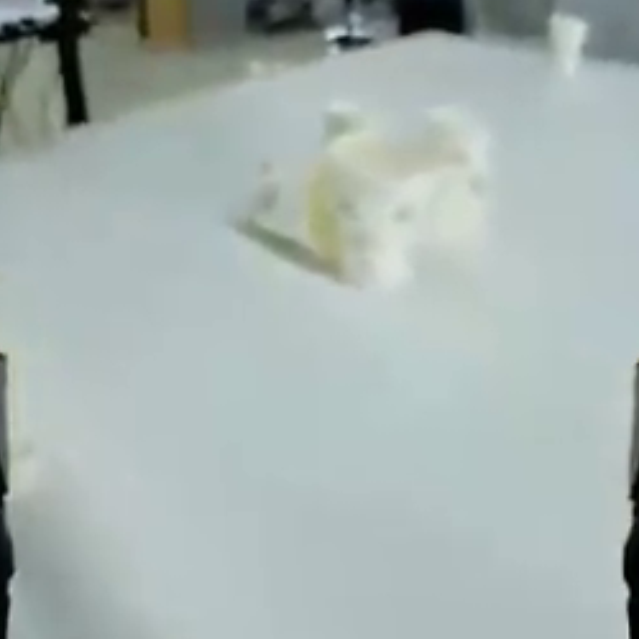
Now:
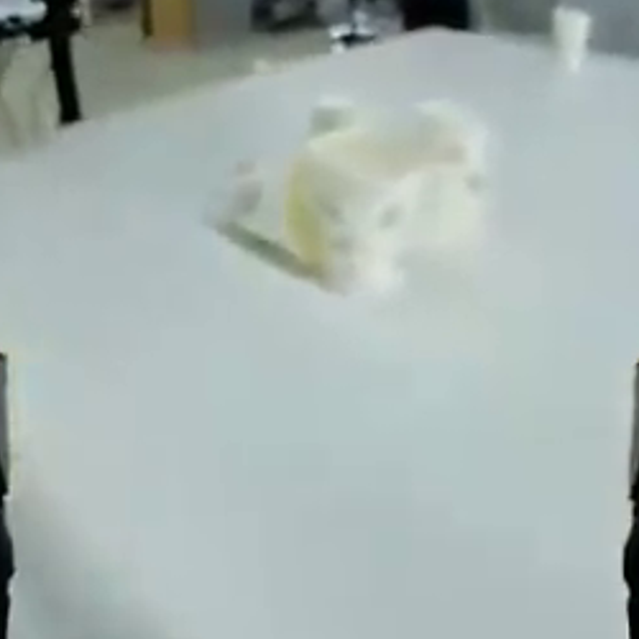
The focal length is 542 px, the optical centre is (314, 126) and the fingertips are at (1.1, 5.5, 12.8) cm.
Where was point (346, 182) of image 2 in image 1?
[360, 182]
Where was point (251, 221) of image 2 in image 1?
[268, 219]
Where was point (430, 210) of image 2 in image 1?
[437, 211]
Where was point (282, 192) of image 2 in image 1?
[303, 193]
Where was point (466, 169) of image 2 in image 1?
[470, 172]
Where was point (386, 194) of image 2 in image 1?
[395, 194]
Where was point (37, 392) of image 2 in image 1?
[40, 390]
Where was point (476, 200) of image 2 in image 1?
[479, 202]
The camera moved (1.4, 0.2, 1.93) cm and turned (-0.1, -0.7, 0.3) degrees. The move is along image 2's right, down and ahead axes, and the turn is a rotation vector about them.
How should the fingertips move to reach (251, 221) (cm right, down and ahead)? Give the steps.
In image 1: (268, 219)
Lens distortion: small
With the camera's turn undone = (268, 219) rotated by (0.1, 0.7, -0.3) degrees = (275, 218)
Disparity in x = 275 - 251 = 24 px
Pixels from centre = 275 - 314 = -39 px
Depth = (focal length * move right - pixels from centre * move ahead) / disparity = (542 * 1.4 - (-39) * 1.93) / 24 = (758.8 - (-75.27)) / 24 = 834.07 / 24 = 34.8 cm
Right of the camera = (x - centre x) * depth / focal length = (251 - 314) * 34.8 / 542 = -4.0 cm
Down from the camera = (y - centre y) * depth / focal length = (221 - 126) * 34.8 / 542 = 6.1 cm
Offset = (right, down, depth) - fingertips = (-4.0, 6.1, 34.8) - (1.1, 5.5, 12.8) = (-5.1, 0.6, 22.0) cm
Between the fingers? no
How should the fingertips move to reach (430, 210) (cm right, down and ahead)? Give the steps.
In image 1: (437, 211)
Lens distortion: too large to triangulate
Depth ≈ 35.6 cm
Right of the camera ≈ 7.8 cm
Down from the camera ≈ 5.7 cm
Offset = (right, down, depth) - fingertips = (7.8, 5.7, 35.6) - (1.1, 5.5, 12.8) = (6.7, 0.2, 22.8) cm
Between the fingers? no
